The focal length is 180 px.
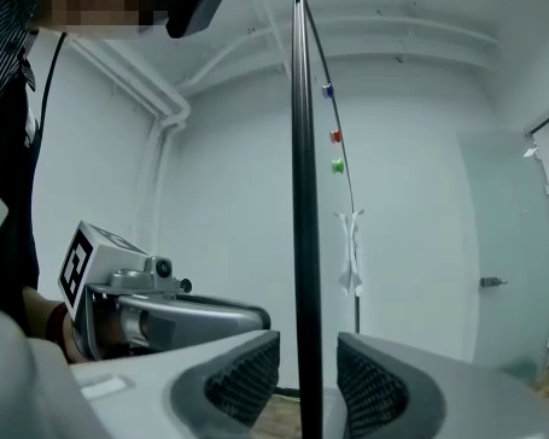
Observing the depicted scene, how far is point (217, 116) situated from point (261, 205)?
1.337 m

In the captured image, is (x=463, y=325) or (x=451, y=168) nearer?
(x=463, y=325)

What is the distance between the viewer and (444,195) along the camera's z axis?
1119mm

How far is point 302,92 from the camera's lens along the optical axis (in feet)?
0.434

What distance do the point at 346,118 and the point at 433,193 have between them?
103.5 centimetres

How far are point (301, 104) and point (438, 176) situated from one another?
5.621ft

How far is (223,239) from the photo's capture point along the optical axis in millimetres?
1708

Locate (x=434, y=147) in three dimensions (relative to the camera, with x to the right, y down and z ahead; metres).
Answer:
(1.381, -0.696, 1.217)

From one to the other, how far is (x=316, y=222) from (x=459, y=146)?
2026mm

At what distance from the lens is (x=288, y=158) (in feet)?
5.419

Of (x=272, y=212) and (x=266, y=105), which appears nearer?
(x=272, y=212)

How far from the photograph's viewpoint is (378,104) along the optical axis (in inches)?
58.38

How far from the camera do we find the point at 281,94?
6.100ft

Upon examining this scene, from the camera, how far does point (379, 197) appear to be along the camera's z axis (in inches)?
51.80

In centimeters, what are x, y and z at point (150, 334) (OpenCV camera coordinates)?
(-8.1, 6.8, 9.3)

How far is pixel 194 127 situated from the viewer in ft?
7.207

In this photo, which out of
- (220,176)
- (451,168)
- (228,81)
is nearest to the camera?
(451,168)

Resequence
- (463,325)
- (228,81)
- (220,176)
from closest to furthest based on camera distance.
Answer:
(463,325), (220,176), (228,81)

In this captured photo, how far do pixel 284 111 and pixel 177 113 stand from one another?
3.621ft

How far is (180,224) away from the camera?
1.929m

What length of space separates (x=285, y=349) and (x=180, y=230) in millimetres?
1582

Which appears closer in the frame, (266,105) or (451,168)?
(451,168)

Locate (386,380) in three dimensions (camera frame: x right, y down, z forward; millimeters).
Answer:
(46, 68, 50)
